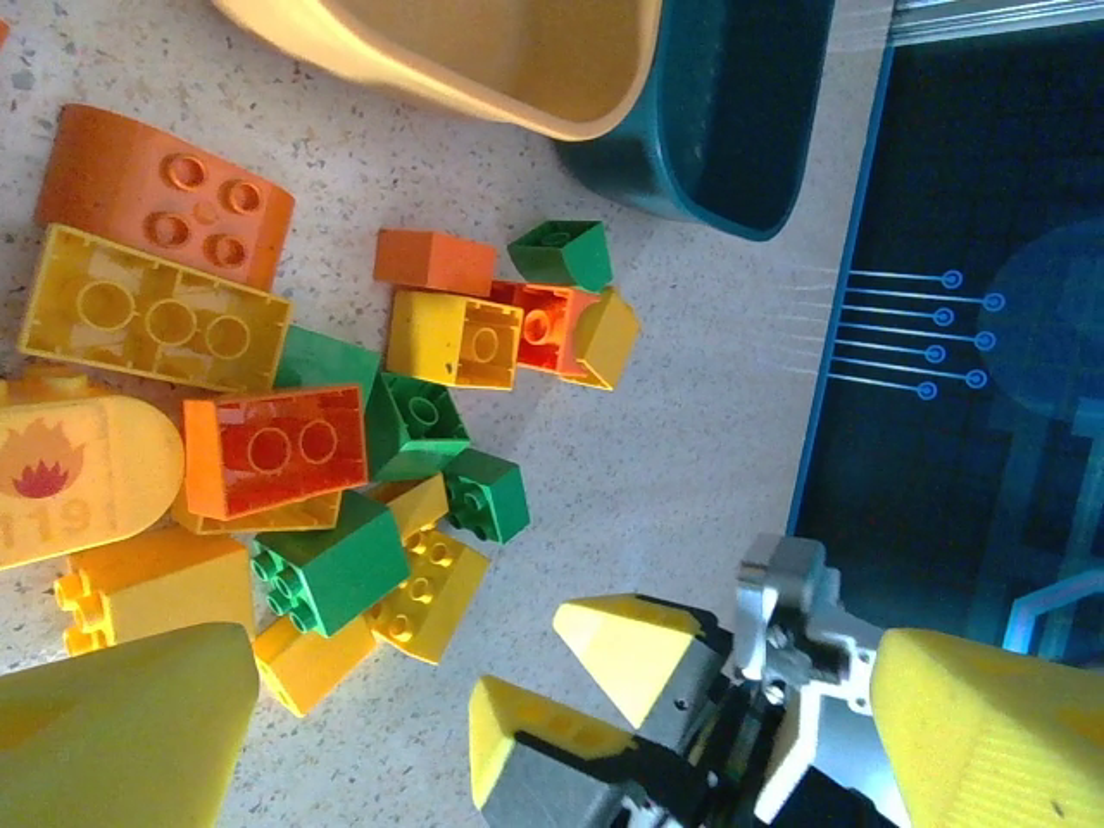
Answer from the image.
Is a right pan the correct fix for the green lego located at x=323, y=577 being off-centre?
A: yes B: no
B: no
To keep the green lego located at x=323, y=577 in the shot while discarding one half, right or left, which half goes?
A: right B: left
A: right
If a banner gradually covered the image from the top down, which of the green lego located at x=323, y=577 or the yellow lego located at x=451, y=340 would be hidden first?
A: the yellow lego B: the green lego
A: the yellow lego
